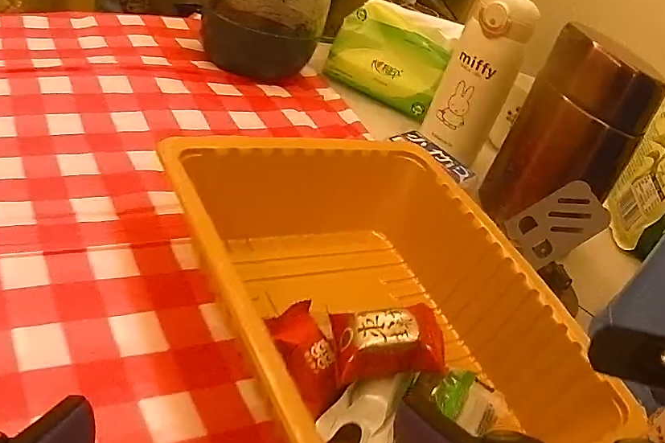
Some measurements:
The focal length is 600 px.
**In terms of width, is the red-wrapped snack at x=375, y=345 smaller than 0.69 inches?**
Nope

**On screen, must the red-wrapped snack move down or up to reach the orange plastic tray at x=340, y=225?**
Up

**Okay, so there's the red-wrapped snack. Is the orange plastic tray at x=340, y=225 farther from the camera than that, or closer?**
Farther

